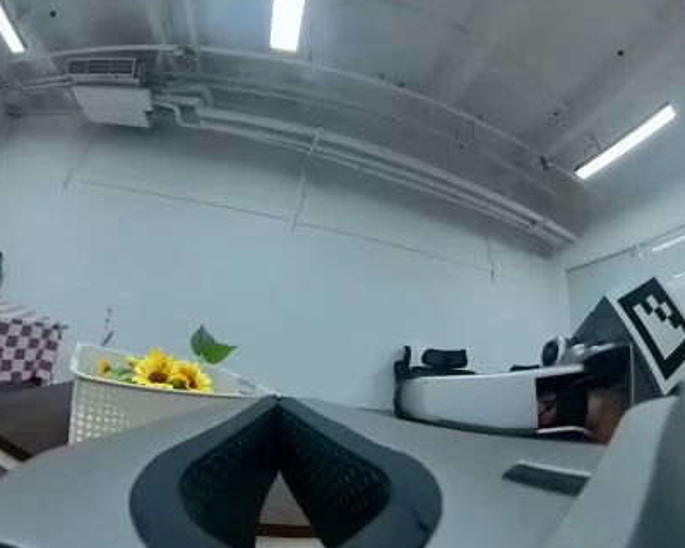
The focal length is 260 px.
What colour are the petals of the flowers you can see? The petals are yellow.
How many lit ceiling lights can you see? Three lights.
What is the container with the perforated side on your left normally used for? Holding or storing things.
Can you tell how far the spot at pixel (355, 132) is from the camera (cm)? 269
